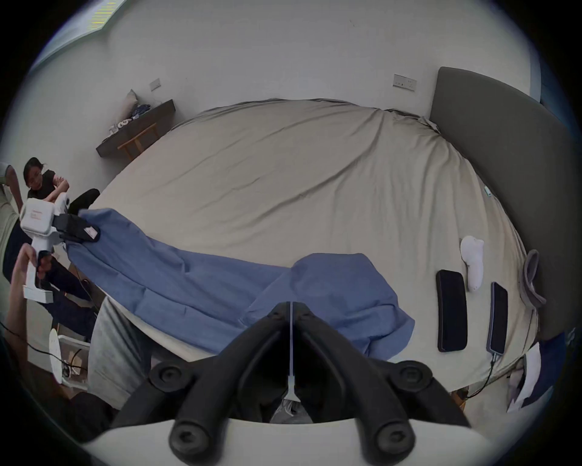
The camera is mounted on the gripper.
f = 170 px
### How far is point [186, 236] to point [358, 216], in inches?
14.3 inches.

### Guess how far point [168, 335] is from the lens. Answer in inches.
7.9 inches.

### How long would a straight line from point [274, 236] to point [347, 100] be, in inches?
50.1 inches.

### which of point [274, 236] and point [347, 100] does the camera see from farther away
Point [347, 100].

